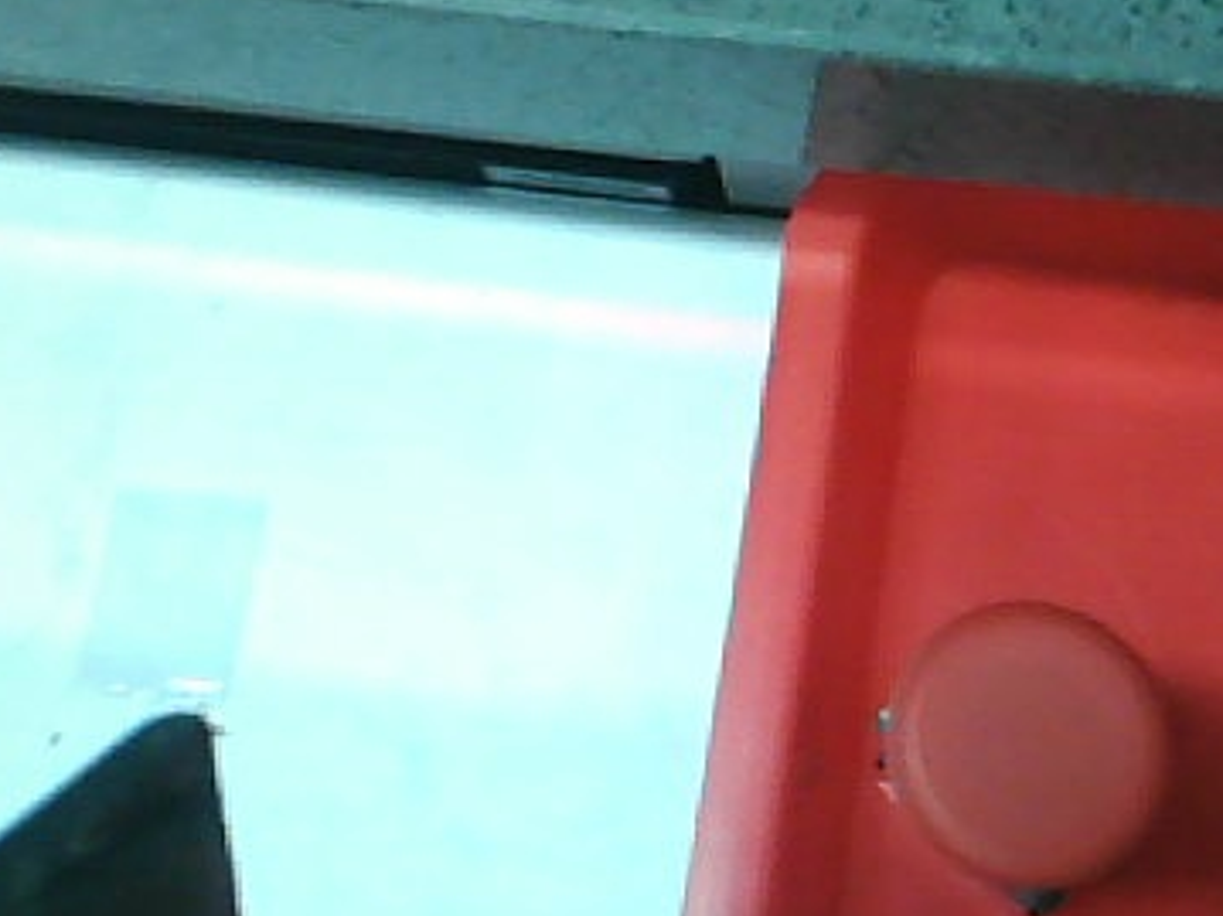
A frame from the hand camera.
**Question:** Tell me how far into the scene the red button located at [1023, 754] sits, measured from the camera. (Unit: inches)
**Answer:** 9.1

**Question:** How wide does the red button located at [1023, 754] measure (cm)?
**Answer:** 3.7

